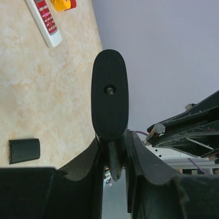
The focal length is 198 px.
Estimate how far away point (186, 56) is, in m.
0.786
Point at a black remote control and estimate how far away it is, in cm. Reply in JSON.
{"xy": [109, 93], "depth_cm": 8.3}
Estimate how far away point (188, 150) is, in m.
0.234
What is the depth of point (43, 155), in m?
0.400
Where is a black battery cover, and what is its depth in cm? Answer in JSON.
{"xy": [24, 151], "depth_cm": 34.2}
